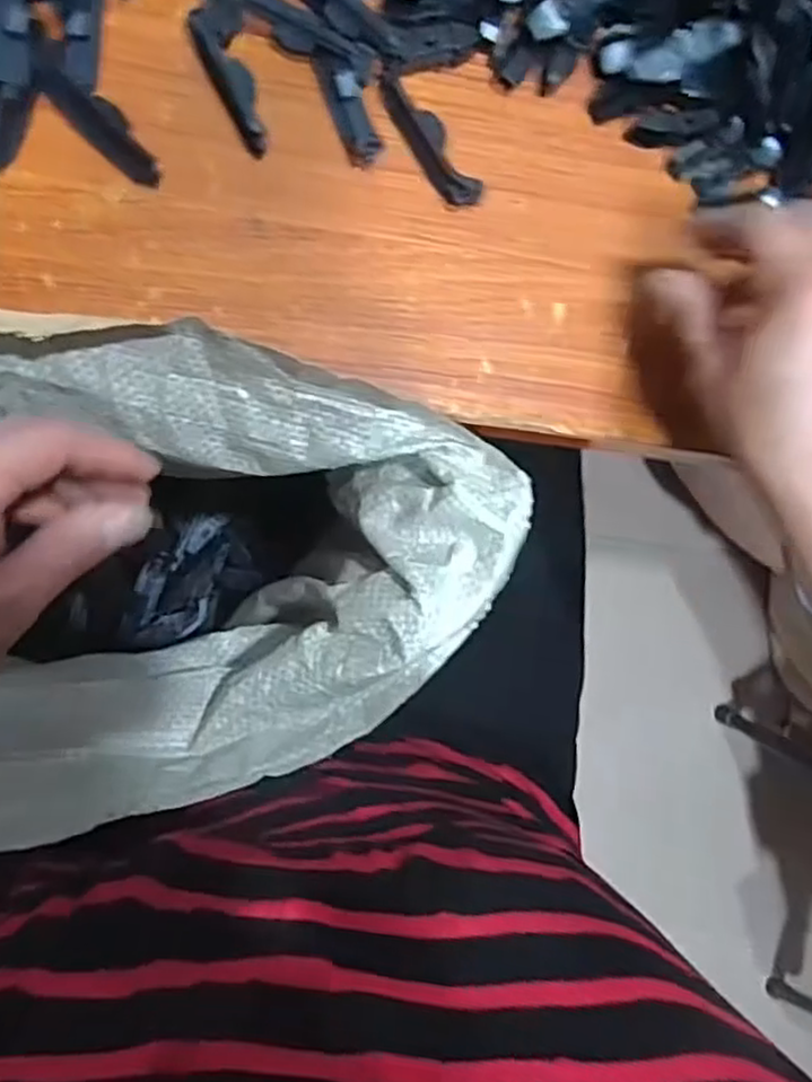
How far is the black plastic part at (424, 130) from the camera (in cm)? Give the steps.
Endpoints: (383, 73), (471, 206)
Real size ≈ 8.0 cm
Apparent size = sqrt((471 - 383)^2 + (206 - 73)^2) = 159 px
Focal length ≈ 790 px
Distance = focal length * real size / apparent size = 790 * 8.0 / 159 = 39.7 cm
